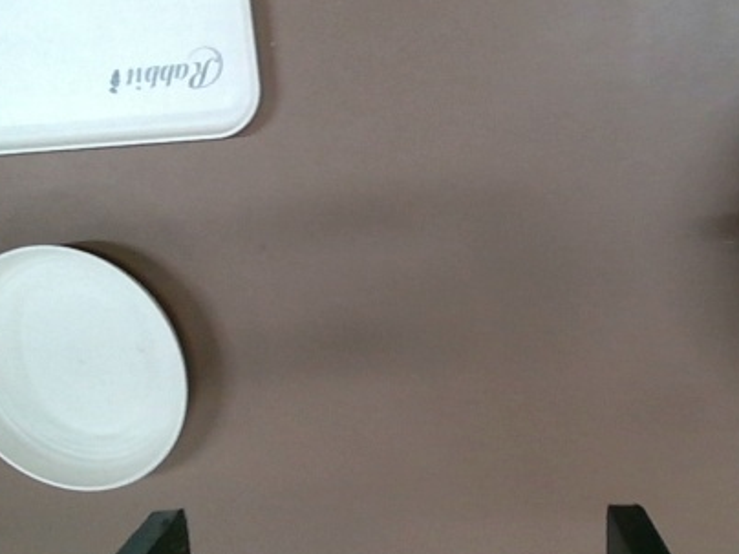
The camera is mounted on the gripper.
Between point column 487, row 79 and point column 13, row 319, the one that comes first in depth is point column 487, row 79.
Between point column 97, row 489 and point column 553, row 368, the one that comes first in depth is point column 553, row 368.
Between point column 74, row 425 and point column 628, row 381, the one that comes first in depth is point column 628, row 381.
In this image, the depth of point column 117, row 154 is roughly 529 mm.
The distance of point column 628, row 381 from point column 74, row 425 is about 434 mm.
